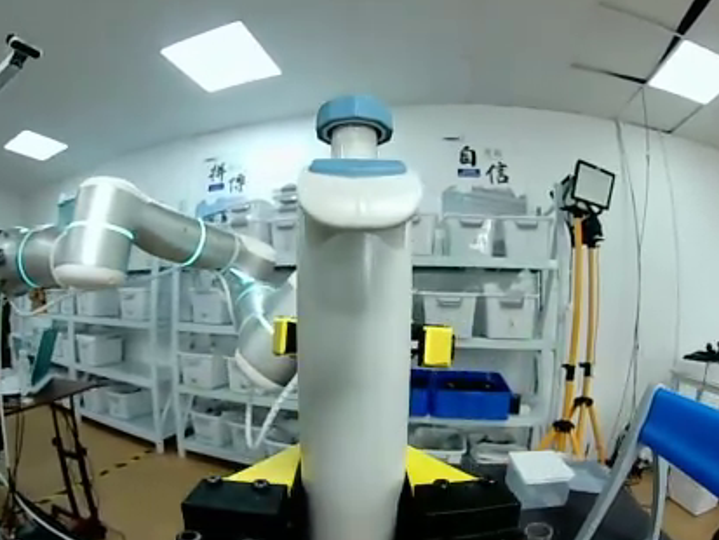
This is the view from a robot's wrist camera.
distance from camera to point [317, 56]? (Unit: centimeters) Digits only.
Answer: 204.9
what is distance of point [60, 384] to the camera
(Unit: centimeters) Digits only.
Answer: 115.4
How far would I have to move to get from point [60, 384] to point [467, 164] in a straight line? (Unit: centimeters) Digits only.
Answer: 272.8
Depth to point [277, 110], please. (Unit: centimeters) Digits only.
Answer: 271.4
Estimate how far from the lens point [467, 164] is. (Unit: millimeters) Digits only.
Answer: 2453
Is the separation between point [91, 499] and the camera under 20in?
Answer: no
